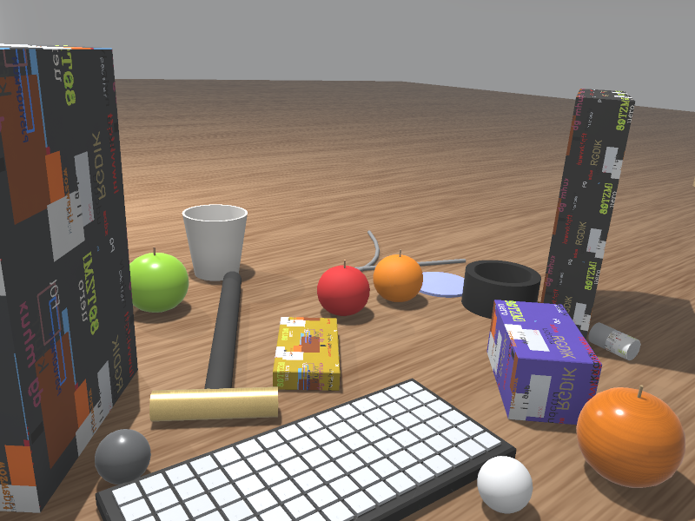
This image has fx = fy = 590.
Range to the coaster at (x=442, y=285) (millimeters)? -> Somewhere near 853 millimetres.
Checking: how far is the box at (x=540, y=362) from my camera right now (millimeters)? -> Roughly 530 millimetres.
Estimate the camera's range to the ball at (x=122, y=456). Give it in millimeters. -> The depth is 430 millimetres.
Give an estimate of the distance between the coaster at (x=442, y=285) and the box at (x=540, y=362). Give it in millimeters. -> The distance is about 330 millimetres.
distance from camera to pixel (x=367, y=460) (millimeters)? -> About 462 millimetres.
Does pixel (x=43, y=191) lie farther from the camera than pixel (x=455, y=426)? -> no
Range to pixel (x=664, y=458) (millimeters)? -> About 438 millimetres.
